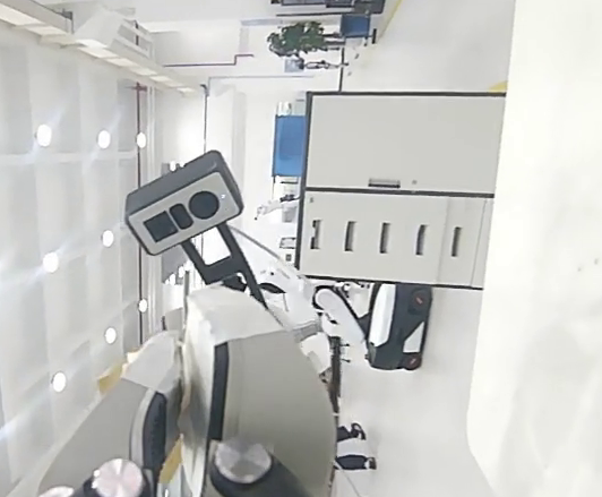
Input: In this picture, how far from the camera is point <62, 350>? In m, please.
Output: 6.53
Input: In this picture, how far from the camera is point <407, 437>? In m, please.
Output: 3.73
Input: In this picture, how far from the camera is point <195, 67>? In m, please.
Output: 7.75
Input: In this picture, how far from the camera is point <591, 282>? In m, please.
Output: 0.44
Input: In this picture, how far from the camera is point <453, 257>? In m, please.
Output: 2.26
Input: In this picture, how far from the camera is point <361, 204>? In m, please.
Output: 2.23
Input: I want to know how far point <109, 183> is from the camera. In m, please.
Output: 7.58
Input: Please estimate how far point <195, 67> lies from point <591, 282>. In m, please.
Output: 7.89
